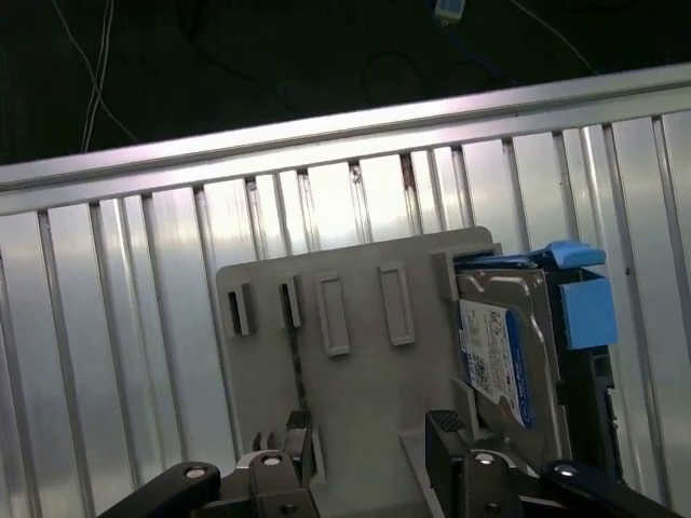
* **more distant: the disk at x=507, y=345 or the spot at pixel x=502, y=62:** The spot at pixel x=502, y=62.
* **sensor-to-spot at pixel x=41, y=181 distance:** 32.0 cm.
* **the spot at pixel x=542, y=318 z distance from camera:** 17.7 cm.
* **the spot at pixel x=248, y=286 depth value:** 31.0 cm.
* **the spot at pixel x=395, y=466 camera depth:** 31.4 cm.
